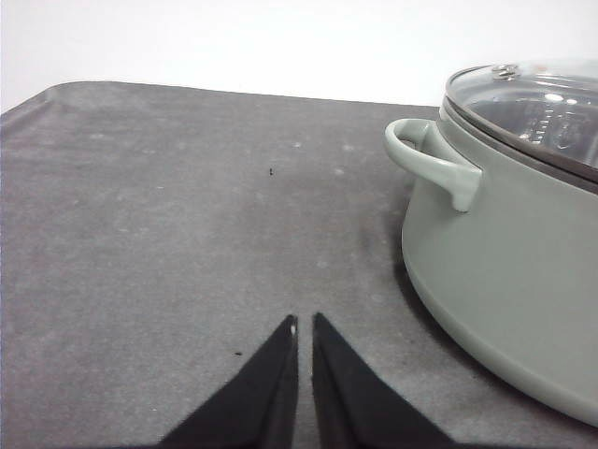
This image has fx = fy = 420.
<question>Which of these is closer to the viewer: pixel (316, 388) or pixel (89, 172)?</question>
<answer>Pixel (316, 388).</answer>
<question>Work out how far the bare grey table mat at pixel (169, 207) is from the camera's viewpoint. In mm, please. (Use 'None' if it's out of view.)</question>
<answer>Around 392 mm.</answer>
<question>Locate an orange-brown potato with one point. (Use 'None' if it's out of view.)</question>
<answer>None</answer>
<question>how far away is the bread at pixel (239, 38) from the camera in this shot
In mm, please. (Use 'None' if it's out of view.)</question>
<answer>None</answer>
